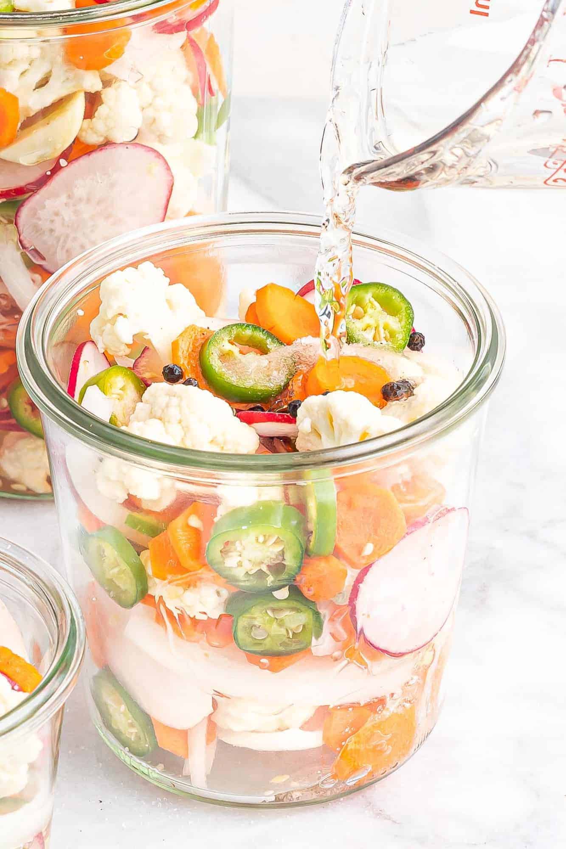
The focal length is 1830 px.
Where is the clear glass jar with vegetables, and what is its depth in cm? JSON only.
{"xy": [264, 498], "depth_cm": 39.1}
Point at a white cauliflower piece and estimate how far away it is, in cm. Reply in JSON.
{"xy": [193, 418], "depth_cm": 41.2}
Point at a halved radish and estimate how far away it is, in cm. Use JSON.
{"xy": [94, 203], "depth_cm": 48.7}
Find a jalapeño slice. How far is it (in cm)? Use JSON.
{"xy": [258, 546], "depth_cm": 39.1}
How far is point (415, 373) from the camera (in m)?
0.44
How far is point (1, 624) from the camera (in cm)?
41.0
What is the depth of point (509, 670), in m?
0.48
